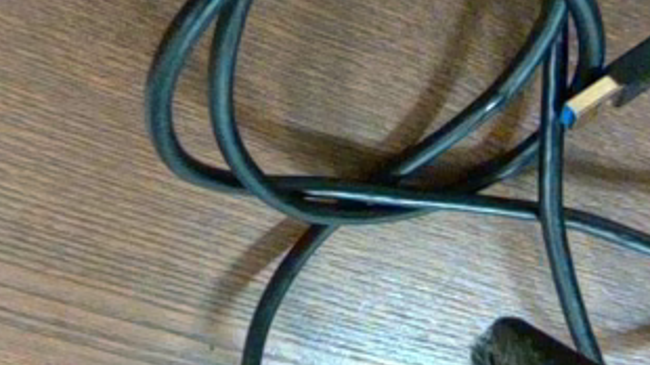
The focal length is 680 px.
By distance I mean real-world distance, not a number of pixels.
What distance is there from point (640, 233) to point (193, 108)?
0.135m

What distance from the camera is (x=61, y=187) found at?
0.186 metres

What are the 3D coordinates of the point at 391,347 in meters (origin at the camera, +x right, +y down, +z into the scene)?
(0.019, 0.050, 0.223)

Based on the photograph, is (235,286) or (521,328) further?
(235,286)

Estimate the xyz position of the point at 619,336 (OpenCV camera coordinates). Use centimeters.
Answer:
(8.9, 4.7, 23.5)

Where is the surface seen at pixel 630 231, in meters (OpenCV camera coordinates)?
(0.086, 0.013, 0.217)

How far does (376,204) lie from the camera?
19.6 centimetres

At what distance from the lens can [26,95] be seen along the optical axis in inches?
6.88

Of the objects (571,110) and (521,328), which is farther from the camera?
(571,110)

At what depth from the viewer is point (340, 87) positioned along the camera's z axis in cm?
19.1

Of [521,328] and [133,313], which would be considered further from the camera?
[133,313]

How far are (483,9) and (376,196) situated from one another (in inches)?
2.29

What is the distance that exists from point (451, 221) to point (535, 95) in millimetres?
43

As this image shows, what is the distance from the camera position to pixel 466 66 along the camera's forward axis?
0.195m

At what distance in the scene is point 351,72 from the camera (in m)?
0.190

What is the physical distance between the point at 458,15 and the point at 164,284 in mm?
113

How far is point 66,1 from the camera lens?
168mm

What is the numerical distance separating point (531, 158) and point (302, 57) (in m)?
0.070

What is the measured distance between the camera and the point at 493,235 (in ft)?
0.707

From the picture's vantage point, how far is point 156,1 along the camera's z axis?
0.173 metres

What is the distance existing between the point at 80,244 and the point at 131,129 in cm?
3.8

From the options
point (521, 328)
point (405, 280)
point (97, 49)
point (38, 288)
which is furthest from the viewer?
point (405, 280)

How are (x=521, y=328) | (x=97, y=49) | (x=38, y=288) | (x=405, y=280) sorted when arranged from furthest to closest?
(x=405, y=280), (x=38, y=288), (x=97, y=49), (x=521, y=328)
